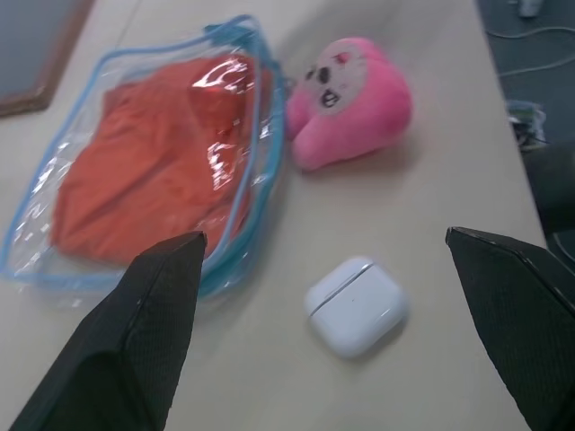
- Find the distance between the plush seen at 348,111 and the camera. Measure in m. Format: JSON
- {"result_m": 0.234}
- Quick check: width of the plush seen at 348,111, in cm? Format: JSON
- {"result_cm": 9.1}
